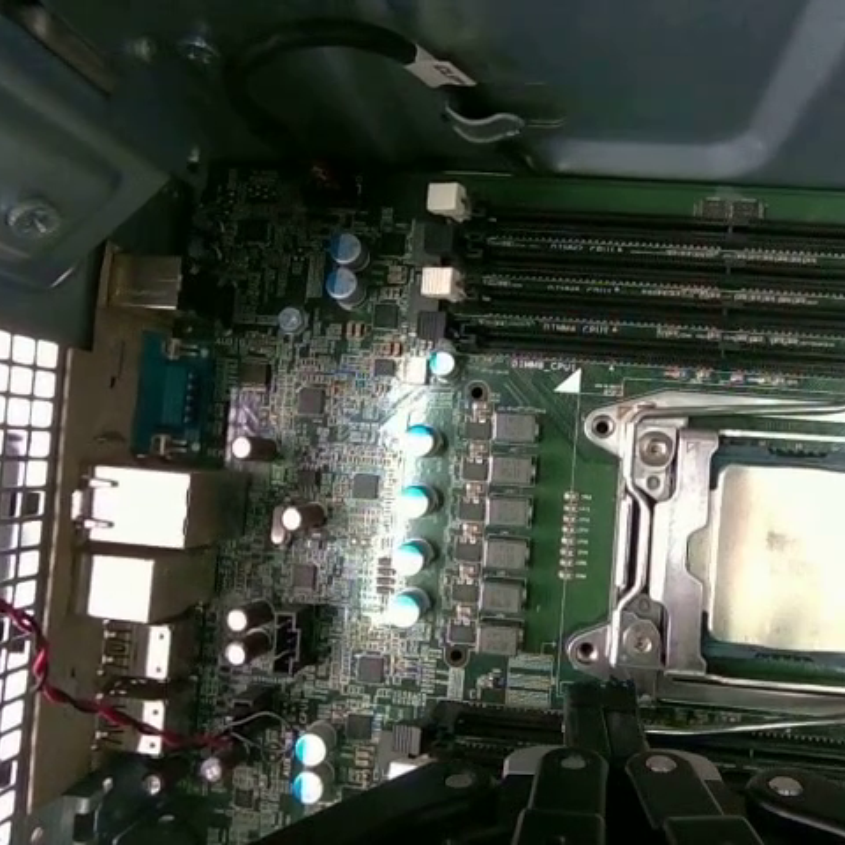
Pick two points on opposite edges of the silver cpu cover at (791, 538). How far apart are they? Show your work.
Actual size: about 7.4 cm
Edge pixels: (783, 712), (799, 403)
Size in the image = sqrt((799 - 783)^2 + (712 - 403)^2) = 309 px
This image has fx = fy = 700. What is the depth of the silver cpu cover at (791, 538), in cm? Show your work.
Distance from the camera = focal length * actual size / size in the image = 700 * 7.4 / 309 = 16.8 cm
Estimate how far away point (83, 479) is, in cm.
15.2
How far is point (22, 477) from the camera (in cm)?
14.0
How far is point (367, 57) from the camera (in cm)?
13.5
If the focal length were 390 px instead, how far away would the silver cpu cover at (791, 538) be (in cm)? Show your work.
Distance from the camera = focal length * actual size / size in the image = 390 * 7.4 / 309 = 9.3 cm
